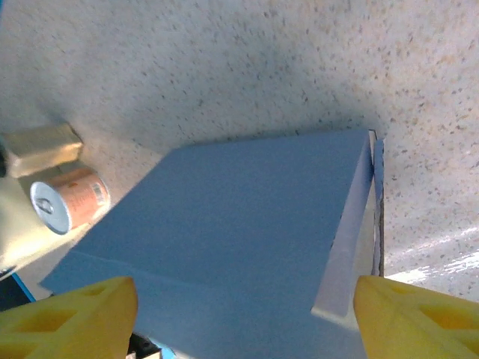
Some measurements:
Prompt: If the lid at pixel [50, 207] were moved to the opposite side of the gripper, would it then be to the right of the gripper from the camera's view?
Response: Yes.

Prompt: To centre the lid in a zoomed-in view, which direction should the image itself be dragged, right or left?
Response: Right.

